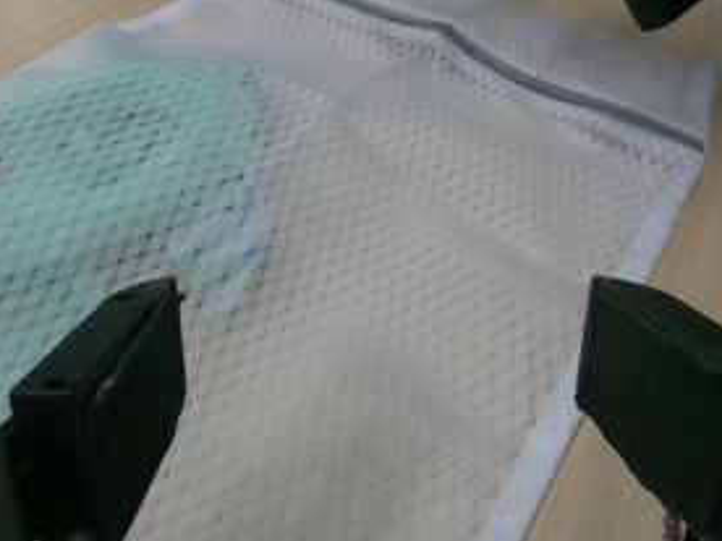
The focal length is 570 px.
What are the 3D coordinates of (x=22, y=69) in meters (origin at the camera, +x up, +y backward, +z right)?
(0.101, -0.275, -0.169)

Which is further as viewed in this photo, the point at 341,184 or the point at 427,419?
the point at 341,184

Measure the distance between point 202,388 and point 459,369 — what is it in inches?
3.47

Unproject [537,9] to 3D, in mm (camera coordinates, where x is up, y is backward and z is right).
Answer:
(169, -371, 114)

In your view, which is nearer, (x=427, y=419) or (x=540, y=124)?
(x=427, y=419)

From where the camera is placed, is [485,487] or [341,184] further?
[341,184]

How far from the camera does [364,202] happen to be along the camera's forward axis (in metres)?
0.24

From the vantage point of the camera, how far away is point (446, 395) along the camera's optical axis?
0.20 meters

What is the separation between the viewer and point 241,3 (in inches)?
13.25

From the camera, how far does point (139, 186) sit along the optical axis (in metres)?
0.22

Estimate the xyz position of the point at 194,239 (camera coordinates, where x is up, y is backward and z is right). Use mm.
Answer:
(12, -215, -64)

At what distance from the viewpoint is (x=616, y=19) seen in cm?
37.4

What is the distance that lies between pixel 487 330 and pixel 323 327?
6.1 centimetres

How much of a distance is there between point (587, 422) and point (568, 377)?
16mm

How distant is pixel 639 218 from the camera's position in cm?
26.0

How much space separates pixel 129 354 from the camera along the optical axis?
0.242ft

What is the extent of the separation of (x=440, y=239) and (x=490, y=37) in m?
0.17

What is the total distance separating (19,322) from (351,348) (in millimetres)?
113

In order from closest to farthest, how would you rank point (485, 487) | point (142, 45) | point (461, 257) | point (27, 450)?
point (27, 450), point (485, 487), point (461, 257), point (142, 45)

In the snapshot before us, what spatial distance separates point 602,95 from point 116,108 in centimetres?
25.0

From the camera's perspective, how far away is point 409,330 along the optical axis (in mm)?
209

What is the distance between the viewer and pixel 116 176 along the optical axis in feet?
0.71

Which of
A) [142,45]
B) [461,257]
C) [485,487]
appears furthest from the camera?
[142,45]
